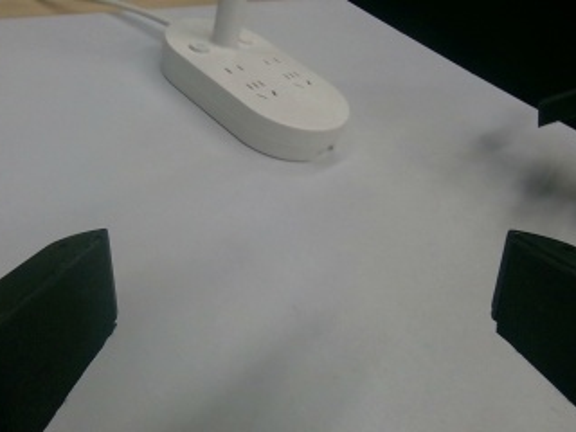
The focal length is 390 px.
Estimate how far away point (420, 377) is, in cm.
20.3
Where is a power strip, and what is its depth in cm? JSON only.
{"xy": [283, 110], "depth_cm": 28.6}
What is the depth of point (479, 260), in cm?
28.0
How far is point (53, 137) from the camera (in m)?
0.247
